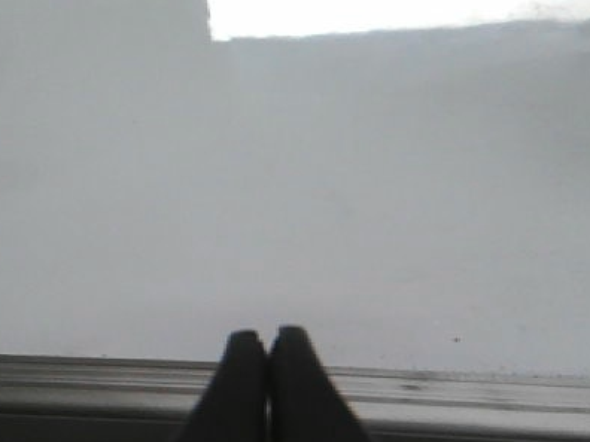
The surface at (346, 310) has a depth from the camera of 26.4 cm.
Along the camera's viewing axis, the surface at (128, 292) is 27.2 cm out.
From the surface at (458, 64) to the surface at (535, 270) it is 8.2 cm.
